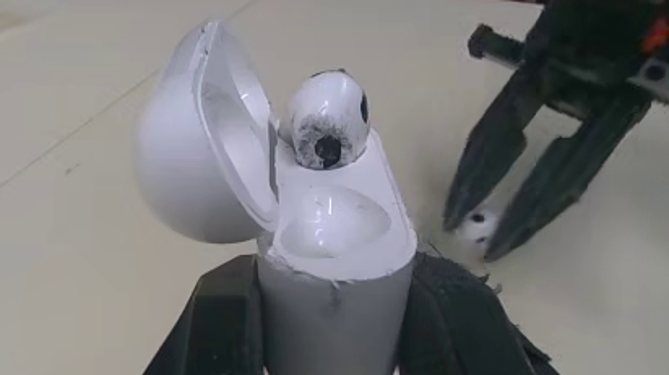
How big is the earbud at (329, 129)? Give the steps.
True size ≈ 1.4 cm
Opposite edges: (329, 72), (329, 168)
Apparent size = 168 − 72 = 96 px
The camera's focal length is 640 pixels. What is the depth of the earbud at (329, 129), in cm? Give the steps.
Depth = focal length × true size ÷ apparent size = 640 × 1.4 ÷ 96 = 9.3 cm
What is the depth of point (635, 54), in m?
0.21
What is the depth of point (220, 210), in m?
0.08
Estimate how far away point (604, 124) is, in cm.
21.9
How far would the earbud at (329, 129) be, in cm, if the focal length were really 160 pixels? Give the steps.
Depth = focal length × true size ÷ apparent size = 160 × 1.4 ÷ 96 = 2.3 cm
